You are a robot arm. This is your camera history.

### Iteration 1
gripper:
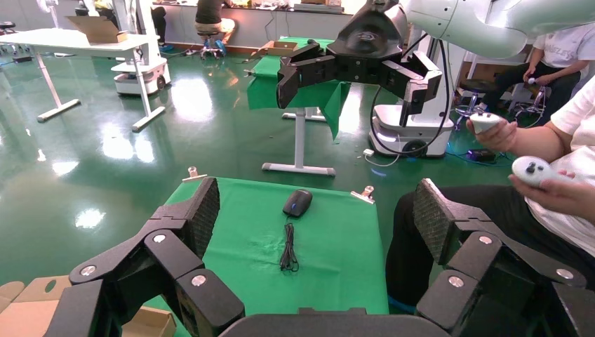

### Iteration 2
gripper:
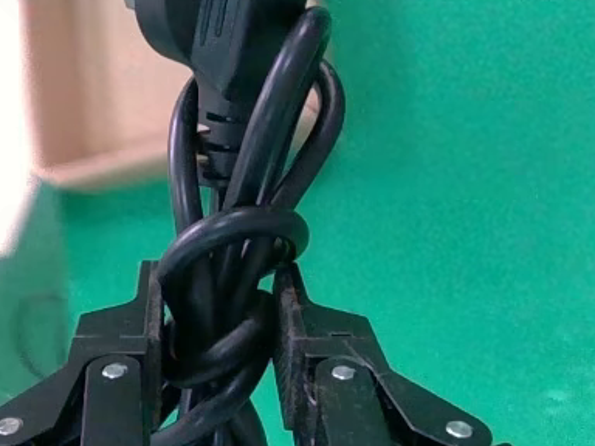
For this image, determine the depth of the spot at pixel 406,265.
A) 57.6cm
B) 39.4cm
B
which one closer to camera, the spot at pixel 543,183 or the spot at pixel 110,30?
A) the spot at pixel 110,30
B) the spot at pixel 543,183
B
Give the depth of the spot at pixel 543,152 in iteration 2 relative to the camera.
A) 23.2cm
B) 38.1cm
B
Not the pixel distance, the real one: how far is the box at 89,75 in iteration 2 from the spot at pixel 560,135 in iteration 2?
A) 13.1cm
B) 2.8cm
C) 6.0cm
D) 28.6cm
D
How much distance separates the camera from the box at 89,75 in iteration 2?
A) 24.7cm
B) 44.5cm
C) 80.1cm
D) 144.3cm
B
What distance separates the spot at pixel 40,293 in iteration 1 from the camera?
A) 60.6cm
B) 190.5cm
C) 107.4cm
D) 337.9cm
A
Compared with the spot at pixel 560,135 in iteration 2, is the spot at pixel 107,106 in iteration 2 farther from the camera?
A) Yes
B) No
A
